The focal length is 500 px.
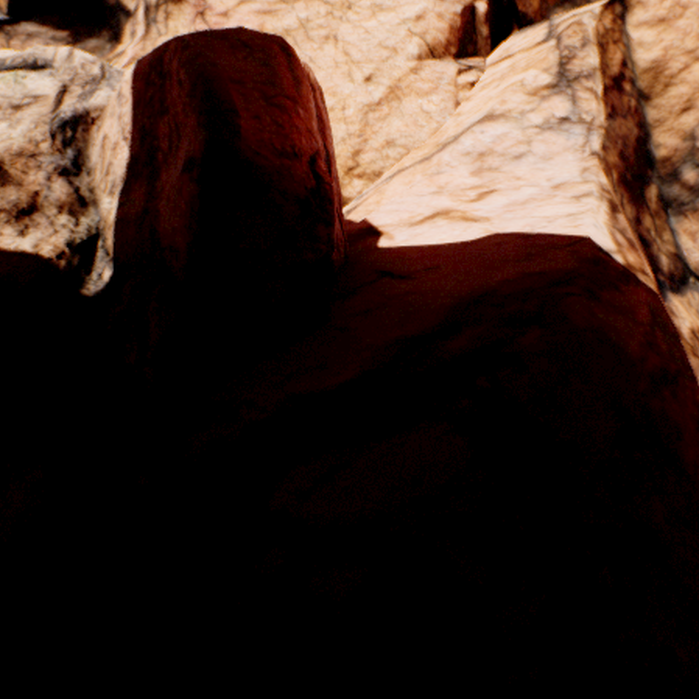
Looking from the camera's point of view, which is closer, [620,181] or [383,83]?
[620,181]

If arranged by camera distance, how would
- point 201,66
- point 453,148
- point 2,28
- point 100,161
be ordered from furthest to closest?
1. point 2,28
2. point 453,148
3. point 100,161
4. point 201,66

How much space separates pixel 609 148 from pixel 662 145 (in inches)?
113

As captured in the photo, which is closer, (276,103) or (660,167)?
(276,103)

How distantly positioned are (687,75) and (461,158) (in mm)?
7437

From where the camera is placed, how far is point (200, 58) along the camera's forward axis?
5075mm

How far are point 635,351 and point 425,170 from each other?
696 centimetres

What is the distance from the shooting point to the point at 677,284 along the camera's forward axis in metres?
11.4

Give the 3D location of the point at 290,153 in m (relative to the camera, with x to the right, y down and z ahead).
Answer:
(-0.60, -2.07, 5.04)

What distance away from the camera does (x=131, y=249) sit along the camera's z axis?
20.8ft

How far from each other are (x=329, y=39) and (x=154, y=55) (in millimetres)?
10193

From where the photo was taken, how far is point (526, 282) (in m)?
5.67

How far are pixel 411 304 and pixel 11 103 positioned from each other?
6.84m

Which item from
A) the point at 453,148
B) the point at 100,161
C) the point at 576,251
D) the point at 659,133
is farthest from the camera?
the point at 659,133

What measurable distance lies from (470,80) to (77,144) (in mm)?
11158

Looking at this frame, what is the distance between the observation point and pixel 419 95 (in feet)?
42.6

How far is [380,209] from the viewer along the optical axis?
30.0ft

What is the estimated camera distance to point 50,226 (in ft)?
22.8

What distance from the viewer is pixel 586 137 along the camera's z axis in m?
10.6

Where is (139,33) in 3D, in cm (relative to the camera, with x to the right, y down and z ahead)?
(-641, -978, 1483)

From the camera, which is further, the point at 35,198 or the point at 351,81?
the point at 351,81

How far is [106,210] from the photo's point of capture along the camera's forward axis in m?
7.11

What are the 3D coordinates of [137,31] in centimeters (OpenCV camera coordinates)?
(-648, -986, 1488)
